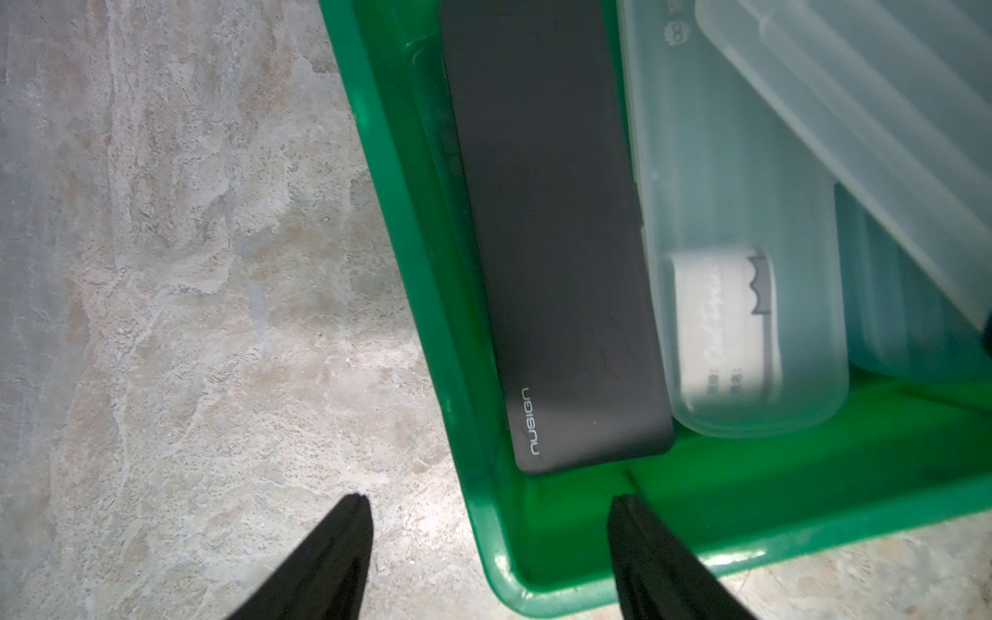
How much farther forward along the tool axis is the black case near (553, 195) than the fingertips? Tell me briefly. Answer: 3.6 inches ahead.
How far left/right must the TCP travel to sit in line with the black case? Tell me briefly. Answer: 1.0 inches to the right or so.
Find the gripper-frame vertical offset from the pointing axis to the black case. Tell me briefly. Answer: You need 2.5 inches up.
